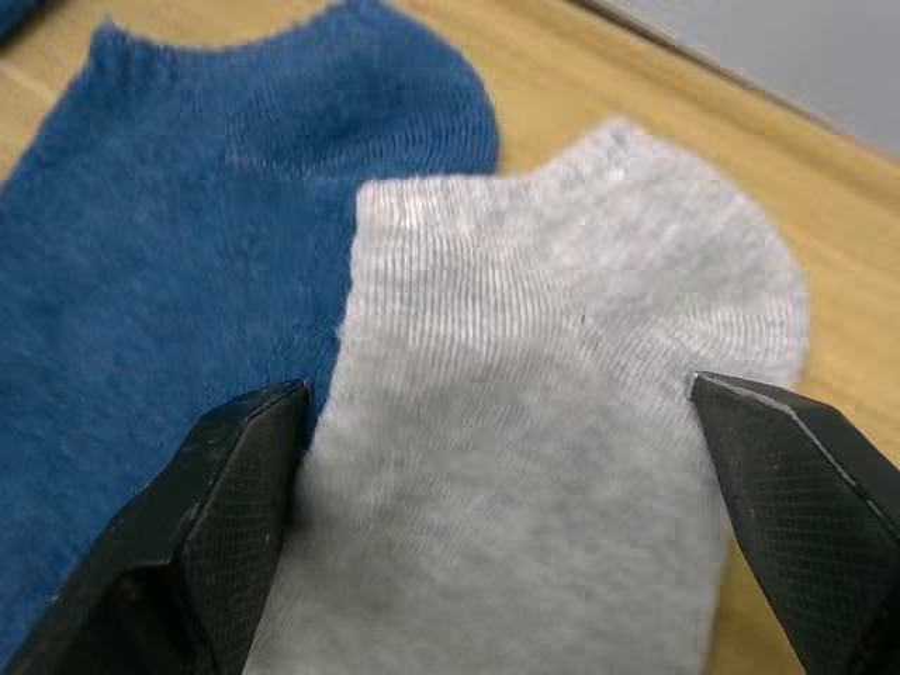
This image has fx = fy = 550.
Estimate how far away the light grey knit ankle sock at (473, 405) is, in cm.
9.5
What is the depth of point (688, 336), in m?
0.10
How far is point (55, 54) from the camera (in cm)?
13.1
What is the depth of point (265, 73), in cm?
12.2
